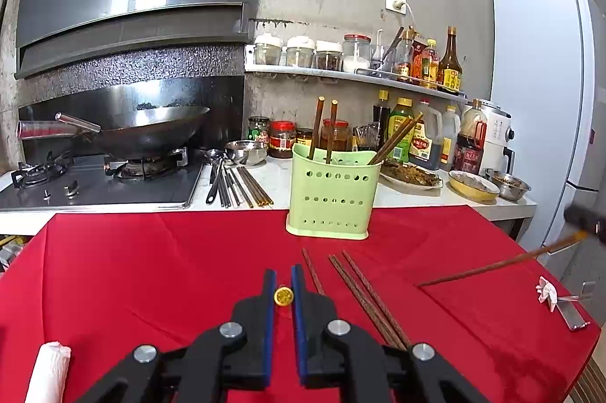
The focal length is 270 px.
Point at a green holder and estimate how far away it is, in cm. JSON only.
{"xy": [332, 196], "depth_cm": 41.8}
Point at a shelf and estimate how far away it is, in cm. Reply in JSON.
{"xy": [351, 76], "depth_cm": 71.2}
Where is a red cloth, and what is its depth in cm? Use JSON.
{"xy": [147, 267], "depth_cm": 34.6}
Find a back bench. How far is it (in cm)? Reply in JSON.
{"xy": [280, 184], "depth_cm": 66.7}
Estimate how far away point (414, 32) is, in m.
0.70
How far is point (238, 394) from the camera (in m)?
0.20
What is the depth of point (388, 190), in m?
0.68
